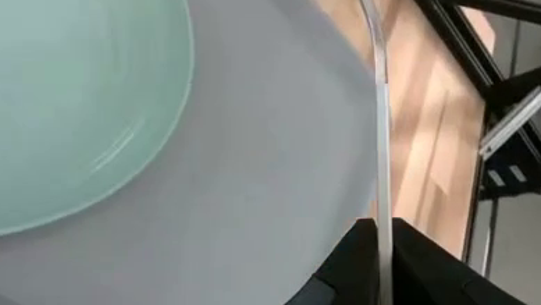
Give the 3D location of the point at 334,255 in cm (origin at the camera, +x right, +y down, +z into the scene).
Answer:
(1.2, 1.9, 8.3)

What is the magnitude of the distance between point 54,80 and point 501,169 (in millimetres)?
740

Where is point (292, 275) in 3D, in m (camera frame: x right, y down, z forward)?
(0.019, 0.099, 0.366)

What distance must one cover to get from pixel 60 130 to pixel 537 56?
11.863 ft

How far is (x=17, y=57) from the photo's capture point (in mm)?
280

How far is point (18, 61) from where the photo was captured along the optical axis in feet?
0.917

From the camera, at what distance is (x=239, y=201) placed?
35.2 centimetres

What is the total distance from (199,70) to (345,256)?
29.7 cm

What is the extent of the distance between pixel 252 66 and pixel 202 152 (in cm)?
9.6

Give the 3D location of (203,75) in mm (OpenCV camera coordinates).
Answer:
(-50, -59, 359)

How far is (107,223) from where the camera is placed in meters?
0.288

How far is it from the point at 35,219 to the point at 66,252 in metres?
0.039

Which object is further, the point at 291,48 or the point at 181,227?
the point at 291,48

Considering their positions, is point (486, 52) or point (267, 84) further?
point (486, 52)

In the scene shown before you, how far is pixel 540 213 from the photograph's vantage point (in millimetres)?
2730

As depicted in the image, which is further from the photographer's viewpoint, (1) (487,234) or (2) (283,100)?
(1) (487,234)

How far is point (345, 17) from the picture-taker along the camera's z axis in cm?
50.6

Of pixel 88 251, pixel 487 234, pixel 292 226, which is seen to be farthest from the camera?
pixel 487 234

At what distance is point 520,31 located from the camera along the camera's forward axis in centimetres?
308.0

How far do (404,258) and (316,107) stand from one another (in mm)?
359

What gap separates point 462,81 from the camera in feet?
2.196

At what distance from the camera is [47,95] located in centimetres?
28.5

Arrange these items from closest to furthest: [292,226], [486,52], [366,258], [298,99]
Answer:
[366,258], [292,226], [298,99], [486,52]
